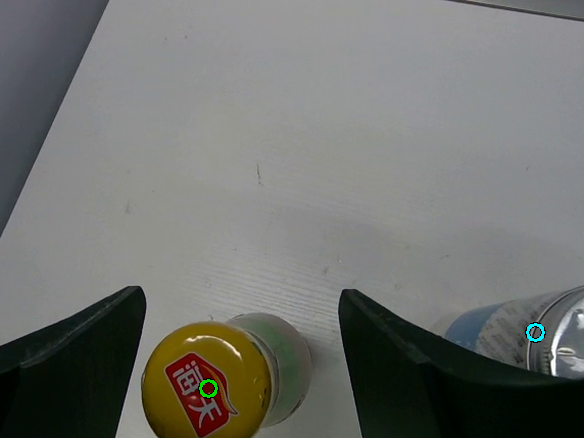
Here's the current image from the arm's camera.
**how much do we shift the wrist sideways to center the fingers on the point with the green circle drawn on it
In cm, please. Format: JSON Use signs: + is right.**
{"right_cm": -0.6}

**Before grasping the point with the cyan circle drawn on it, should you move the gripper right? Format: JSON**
{"estimate": true}

